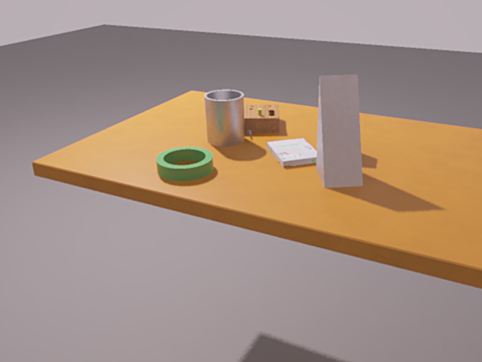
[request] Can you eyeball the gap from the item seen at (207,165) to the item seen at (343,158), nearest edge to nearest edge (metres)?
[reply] approximately 0.185 m
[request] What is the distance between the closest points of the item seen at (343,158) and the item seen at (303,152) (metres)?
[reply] approximately 0.025 m
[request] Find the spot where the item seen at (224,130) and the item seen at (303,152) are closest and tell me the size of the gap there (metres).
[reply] approximately 0.059 m
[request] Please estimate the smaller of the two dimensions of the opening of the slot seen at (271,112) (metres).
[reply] approximately 0.013 m
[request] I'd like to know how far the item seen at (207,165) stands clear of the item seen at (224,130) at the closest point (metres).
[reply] approximately 0.070 m
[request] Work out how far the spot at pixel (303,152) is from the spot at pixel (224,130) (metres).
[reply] approximately 0.165 m
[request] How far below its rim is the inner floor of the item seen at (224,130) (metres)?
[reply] approximately 0.088 m
